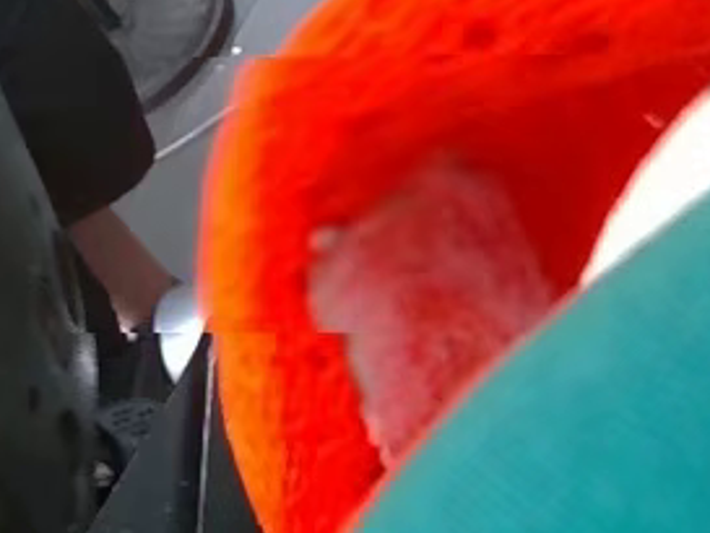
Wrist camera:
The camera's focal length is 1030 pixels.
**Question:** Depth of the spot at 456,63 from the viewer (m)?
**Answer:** 0.061 metres

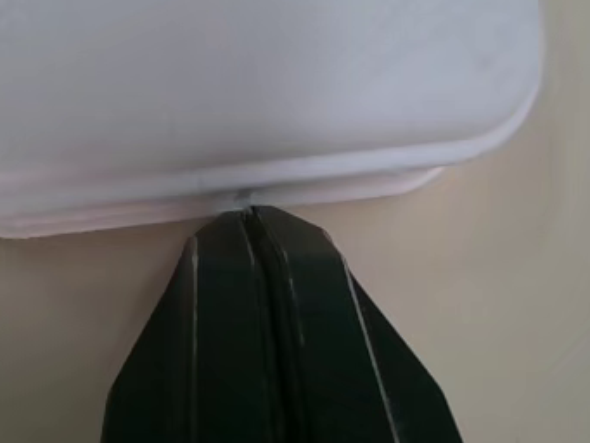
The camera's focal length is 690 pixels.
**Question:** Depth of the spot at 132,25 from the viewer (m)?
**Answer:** 0.088 metres

